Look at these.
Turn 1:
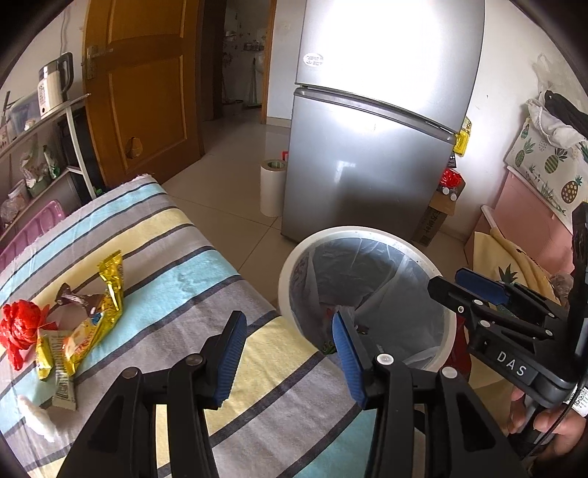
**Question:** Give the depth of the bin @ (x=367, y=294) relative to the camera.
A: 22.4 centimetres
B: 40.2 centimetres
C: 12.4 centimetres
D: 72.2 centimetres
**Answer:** B

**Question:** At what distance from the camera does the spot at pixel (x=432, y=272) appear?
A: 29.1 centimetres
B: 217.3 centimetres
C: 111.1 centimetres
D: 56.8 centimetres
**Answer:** A

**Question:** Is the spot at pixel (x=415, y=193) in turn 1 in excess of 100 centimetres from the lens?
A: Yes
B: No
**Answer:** B

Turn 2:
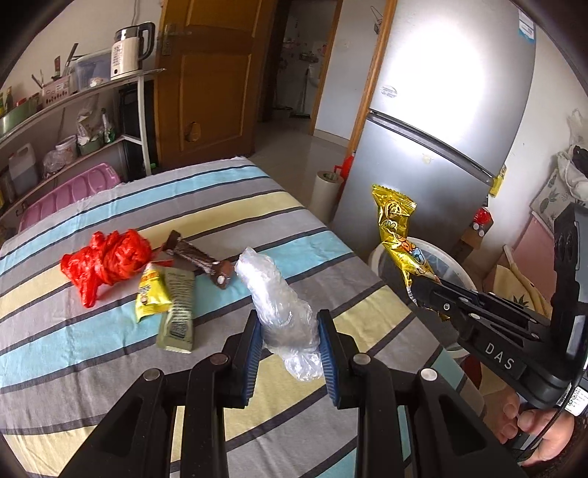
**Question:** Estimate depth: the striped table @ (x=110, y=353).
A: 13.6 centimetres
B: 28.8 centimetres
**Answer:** A

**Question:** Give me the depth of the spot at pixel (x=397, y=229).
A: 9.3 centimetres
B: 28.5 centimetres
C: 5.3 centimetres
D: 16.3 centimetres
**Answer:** D

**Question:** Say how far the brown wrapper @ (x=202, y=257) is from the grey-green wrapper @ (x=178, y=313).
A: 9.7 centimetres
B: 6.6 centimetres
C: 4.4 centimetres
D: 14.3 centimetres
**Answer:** B

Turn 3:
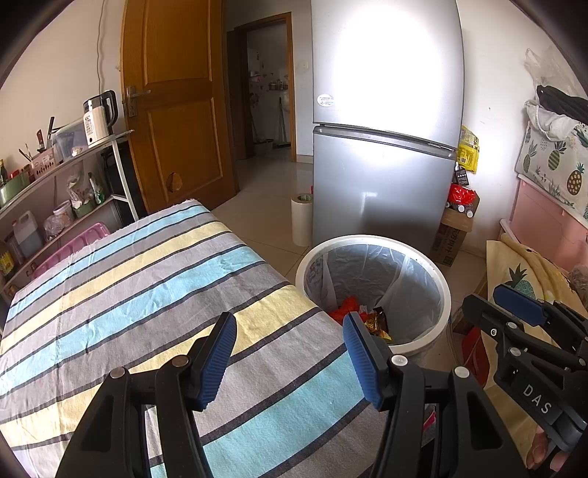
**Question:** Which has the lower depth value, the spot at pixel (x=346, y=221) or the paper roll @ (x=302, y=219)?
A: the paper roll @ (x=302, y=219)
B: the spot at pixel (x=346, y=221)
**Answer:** B

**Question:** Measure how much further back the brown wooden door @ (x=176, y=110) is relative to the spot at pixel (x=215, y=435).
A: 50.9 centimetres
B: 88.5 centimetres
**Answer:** B

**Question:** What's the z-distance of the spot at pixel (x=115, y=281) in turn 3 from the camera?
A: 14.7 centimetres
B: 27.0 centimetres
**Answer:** B

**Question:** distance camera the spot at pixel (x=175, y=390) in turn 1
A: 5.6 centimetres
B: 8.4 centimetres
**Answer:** A

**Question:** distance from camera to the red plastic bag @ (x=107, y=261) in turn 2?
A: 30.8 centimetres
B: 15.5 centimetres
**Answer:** B

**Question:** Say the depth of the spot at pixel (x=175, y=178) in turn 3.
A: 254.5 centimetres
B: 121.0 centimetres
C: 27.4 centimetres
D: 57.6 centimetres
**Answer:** B

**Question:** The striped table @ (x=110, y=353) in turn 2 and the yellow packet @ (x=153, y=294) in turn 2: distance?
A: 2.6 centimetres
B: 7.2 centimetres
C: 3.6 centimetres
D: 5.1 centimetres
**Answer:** B

